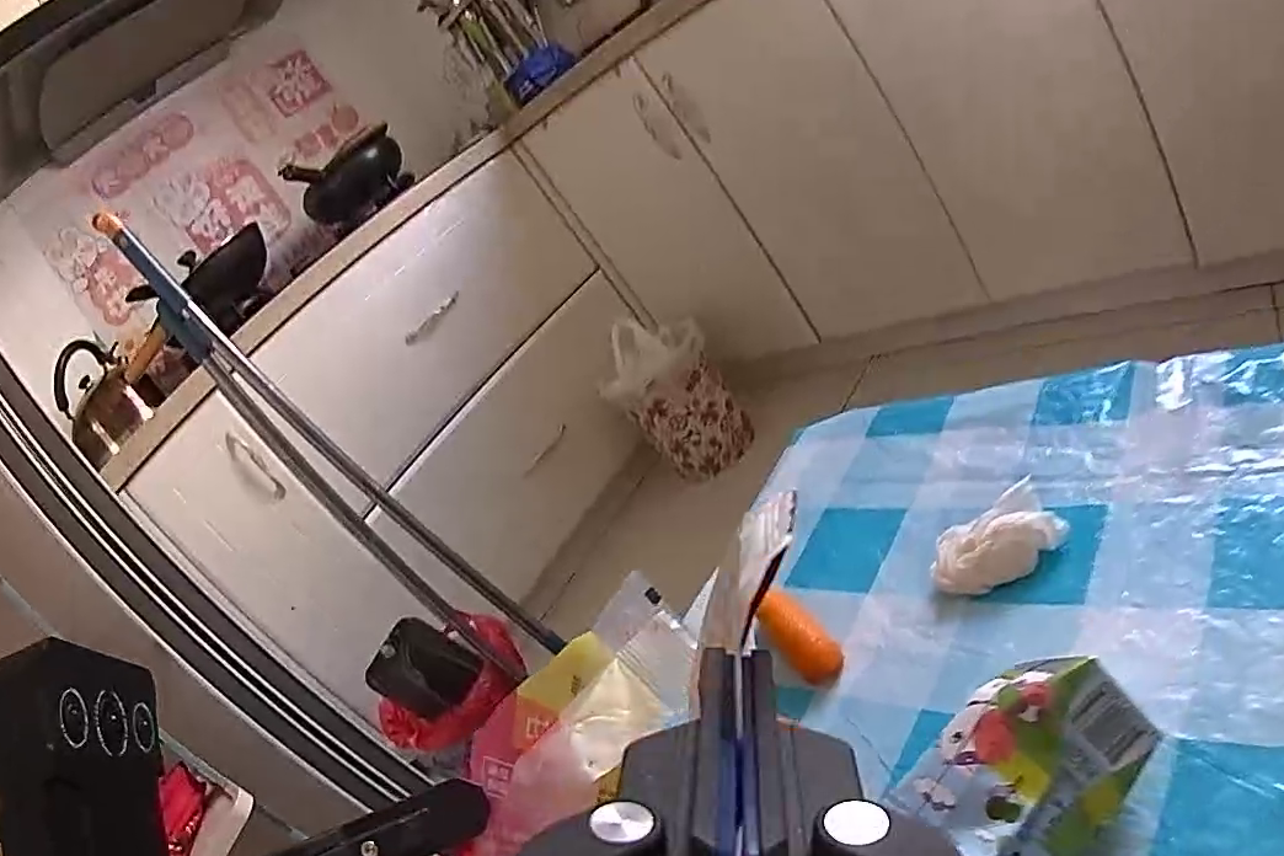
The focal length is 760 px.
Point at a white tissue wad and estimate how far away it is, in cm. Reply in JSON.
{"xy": [1001, 545], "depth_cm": 31.7}
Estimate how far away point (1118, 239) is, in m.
1.005
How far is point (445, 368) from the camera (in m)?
1.288
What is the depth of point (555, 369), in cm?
145.5
